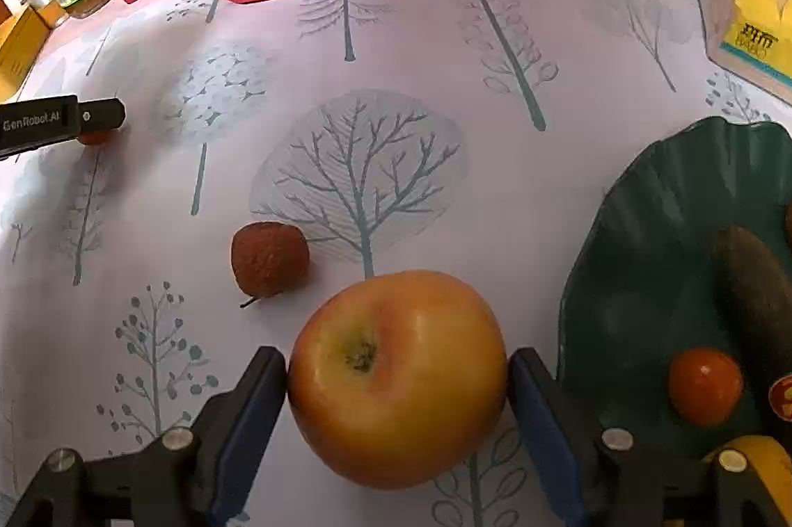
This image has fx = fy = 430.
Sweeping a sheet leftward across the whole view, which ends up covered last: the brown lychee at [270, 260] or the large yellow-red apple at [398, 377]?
the brown lychee

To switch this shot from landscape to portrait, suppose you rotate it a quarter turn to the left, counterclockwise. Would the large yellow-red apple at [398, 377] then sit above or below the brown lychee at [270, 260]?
above

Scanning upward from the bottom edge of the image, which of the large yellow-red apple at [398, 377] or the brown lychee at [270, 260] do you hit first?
the large yellow-red apple

